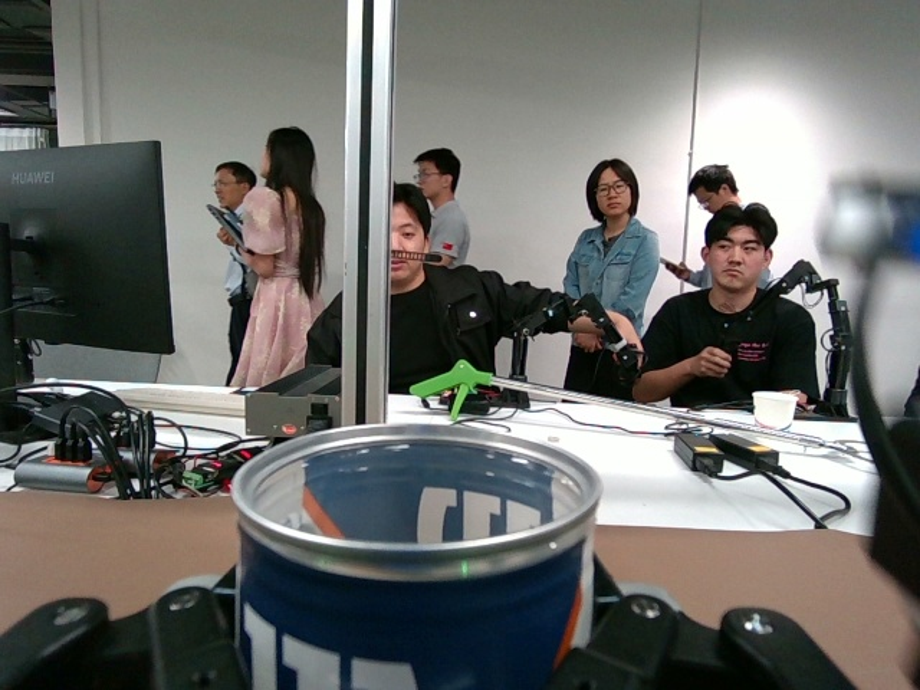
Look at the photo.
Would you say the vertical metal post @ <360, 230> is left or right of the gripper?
For the vertical metal post @ <360, 230>, it's left.
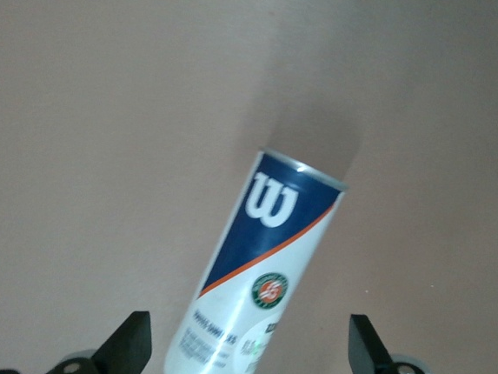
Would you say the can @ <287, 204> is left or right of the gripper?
For the can @ <287, 204>, it's right.
